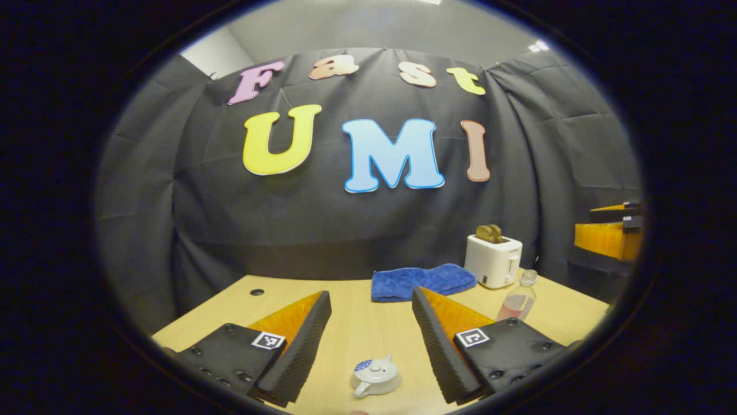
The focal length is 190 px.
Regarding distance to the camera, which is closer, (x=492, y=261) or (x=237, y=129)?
(x=492, y=261)

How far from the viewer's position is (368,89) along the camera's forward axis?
635mm

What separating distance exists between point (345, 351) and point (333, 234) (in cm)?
45.0

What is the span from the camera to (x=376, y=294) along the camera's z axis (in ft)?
1.721

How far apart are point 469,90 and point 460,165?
55.2cm

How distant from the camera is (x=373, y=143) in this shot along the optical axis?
2.108ft

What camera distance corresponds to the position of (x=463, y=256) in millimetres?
700

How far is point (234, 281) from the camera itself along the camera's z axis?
66.2 cm

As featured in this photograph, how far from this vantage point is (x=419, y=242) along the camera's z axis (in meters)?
0.684

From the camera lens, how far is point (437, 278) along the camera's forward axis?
0.589m

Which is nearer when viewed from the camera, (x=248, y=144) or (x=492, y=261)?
(x=492, y=261)

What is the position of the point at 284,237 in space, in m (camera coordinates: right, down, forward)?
(-0.314, 0.100, 0.647)

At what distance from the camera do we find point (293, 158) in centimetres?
60.9

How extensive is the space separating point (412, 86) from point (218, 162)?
3.169 feet

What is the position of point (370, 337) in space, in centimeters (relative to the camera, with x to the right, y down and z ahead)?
(0.8, 32.9, 34.2)

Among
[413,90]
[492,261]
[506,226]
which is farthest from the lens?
[506,226]

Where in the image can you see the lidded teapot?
(375,376)

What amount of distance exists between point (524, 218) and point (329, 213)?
3.102 ft
